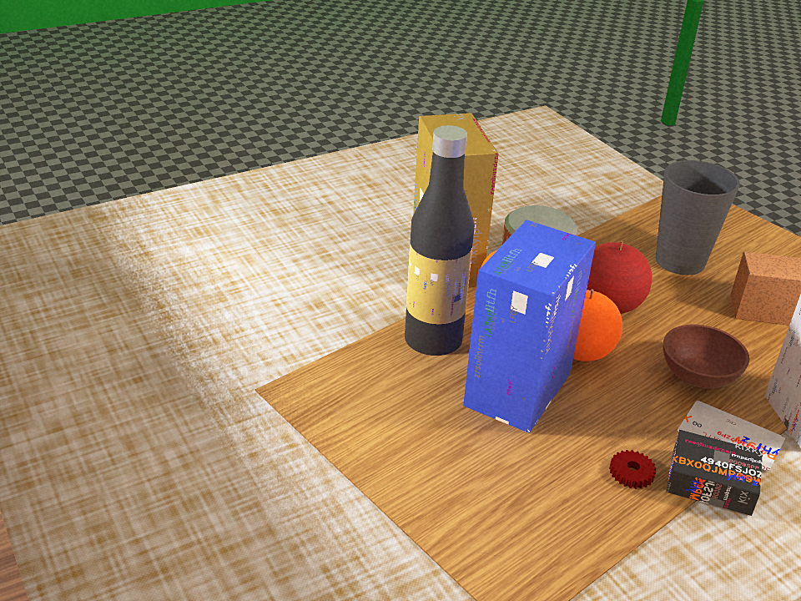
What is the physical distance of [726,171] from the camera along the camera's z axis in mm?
1073

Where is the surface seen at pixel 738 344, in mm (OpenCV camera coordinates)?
(335, 43, 949)

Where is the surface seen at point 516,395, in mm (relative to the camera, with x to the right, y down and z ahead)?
(105, 85, 859)

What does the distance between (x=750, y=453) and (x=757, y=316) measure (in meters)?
0.24

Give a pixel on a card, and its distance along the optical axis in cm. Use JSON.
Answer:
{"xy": [732, 431], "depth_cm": 88.9}

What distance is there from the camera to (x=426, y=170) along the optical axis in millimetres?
1019

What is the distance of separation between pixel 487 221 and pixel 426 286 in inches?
5.45

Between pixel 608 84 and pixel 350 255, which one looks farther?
pixel 608 84

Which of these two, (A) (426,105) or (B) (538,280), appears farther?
(A) (426,105)

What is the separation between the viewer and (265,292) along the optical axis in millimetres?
1039

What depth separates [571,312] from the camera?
0.86 m

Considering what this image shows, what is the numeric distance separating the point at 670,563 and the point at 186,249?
63.0 cm

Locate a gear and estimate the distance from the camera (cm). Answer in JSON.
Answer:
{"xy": [629, 475], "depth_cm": 82.7}

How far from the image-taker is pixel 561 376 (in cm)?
91.5

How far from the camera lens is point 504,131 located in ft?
4.55

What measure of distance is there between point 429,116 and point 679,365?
36.9 cm

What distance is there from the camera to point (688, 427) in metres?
0.89

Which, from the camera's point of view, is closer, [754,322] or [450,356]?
[450,356]

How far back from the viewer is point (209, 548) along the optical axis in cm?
75.6
